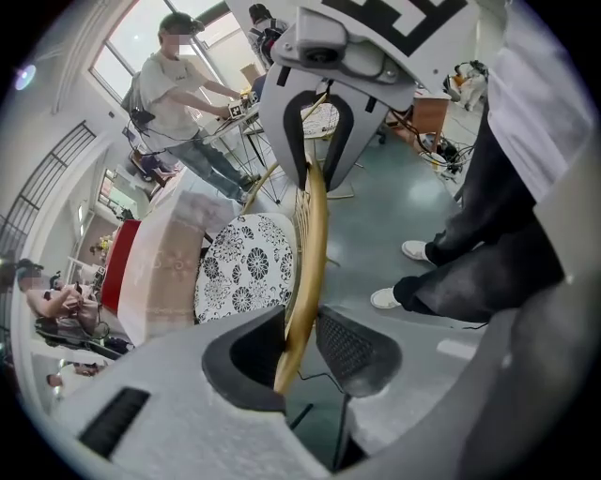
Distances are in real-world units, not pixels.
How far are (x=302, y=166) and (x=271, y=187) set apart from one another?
1.278m

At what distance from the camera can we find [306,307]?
0.322ft

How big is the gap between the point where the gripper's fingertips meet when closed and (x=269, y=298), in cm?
28.3

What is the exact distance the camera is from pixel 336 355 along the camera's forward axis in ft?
0.258

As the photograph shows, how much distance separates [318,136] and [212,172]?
876 millimetres

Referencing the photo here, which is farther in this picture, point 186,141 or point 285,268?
point 186,141

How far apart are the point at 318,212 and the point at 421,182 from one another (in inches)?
46.45

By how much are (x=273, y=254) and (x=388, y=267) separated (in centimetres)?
64.7

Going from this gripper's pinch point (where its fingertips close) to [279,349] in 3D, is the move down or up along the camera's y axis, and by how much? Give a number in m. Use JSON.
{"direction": "down", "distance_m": 0.035}

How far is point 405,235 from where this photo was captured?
0.729 meters

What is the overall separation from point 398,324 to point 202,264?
62.1 cm

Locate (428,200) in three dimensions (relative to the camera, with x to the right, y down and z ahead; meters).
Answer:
(0.869, -0.254, 0.754)

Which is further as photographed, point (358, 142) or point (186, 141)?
point (186, 141)

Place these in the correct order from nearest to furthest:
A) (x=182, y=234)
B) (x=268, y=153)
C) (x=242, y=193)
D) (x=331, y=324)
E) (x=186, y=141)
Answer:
(x=331, y=324) → (x=182, y=234) → (x=186, y=141) → (x=242, y=193) → (x=268, y=153)

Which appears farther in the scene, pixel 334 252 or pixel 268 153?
pixel 268 153

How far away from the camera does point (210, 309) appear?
38.8 cm

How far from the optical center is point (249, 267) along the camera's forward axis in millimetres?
428

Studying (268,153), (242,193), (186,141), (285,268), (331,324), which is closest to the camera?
(331,324)

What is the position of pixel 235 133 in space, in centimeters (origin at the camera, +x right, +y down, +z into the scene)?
(-118.8, -189.5, 210.6)

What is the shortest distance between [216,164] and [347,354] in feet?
4.343

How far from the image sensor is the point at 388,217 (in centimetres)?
80.6

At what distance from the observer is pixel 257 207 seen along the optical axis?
1244 millimetres

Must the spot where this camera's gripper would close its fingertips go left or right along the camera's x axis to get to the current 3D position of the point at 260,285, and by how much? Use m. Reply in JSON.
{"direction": "left", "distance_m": 0.124}

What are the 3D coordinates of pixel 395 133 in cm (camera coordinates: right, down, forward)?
(98.1, -107.5, 110.3)

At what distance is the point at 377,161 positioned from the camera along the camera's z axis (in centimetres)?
101.4

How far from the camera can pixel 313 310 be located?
0.321 feet

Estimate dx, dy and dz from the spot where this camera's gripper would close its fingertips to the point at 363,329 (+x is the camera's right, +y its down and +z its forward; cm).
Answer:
(2.5, -0.4, -4.6)
